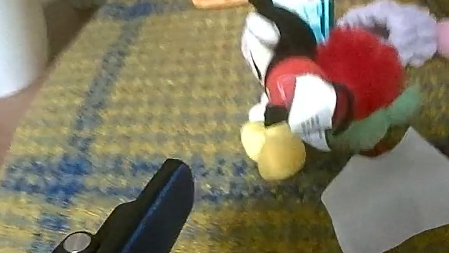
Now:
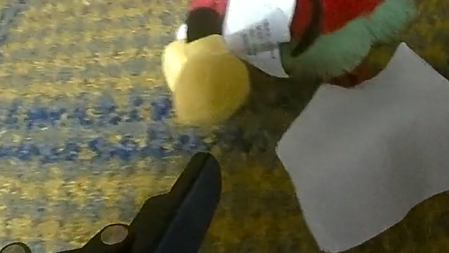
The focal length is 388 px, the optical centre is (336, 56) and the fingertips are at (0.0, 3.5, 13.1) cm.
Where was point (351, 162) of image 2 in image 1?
[370, 207]
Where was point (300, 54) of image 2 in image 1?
[339, 135]
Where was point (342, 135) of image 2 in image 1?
[366, 189]
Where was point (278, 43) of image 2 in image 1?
[324, 129]
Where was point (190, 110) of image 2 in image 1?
[267, 172]
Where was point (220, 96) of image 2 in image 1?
[286, 163]
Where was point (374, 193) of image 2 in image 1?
[384, 227]
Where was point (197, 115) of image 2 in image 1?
[271, 175]
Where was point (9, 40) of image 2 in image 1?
[105, 106]
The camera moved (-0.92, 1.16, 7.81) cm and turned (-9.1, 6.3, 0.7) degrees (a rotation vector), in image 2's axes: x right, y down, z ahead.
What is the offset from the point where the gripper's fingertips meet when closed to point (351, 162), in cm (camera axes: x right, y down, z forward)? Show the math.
In image 1: (370, 207)
Lens distortion: too large to triangulate
Estimated depth ≈ 13.4 cm
Right of the camera = (x - centre x) · depth / focal length = (351 - 336) · 13.4 / 388 = 0.5 cm
Down from the camera = (y - centre y) · depth / focal length = (162 - 56) · 13.4 / 388 = 3.7 cm
From the fingertips = (right, down, depth) - fingertips = (0.5, 3.7, 13.4) - (0.0, 3.5, 13.1) = (0.5, 0.2, 0.3) cm
If I closed now, would that point be between the fingertips? yes
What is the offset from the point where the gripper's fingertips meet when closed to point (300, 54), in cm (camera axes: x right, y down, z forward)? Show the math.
In image 1: (339, 135)
Lens distortion: small
Without the rotation = (339, 135) rotated by (9.1, -6.3, -0.7) degrees = (297, 73)
Parallax in y = 73 - 54 = 19 px
Pixels from centre = 73 - 56 = 17 px
Depth = (focal length · move down - pixels from centre · move ahead) / parallax = (388 · 1.16 - 17 · 7.81) / 19 = (450.08 - 132.77) / 19 = 317.31 / 19 = 16.7 cm
Right of the camera = (x - centre x) · depth / focal length = (300 - 336) · 16.7 / 388 = -1.5 cm
Down from the camera = (y - centre y) · depth / focal length = (54 - 56) · 16.7 / 388 = -0.1 cm
From the fingertips = (right, down, depth) - fingertips = (-1.5, -0.1, 16.7) - (0.0, 3.5, 13.1) = (-1.5, -3.6, 3.6) cm
If I closed now, would that point be between the fingertips? no
